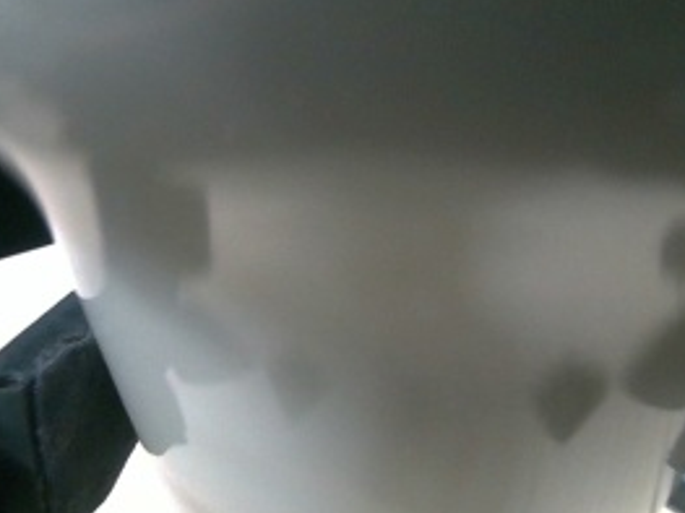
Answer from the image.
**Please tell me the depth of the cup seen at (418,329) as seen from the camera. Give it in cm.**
About 5.4 centimeters

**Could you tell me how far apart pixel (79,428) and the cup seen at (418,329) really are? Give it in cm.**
About 4.6 centimeters

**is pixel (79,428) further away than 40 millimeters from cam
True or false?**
True

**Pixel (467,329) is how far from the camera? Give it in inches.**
About 2.1 inches

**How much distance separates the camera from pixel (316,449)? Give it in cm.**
About 6.2 centimeters

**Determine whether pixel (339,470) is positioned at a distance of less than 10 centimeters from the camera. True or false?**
True

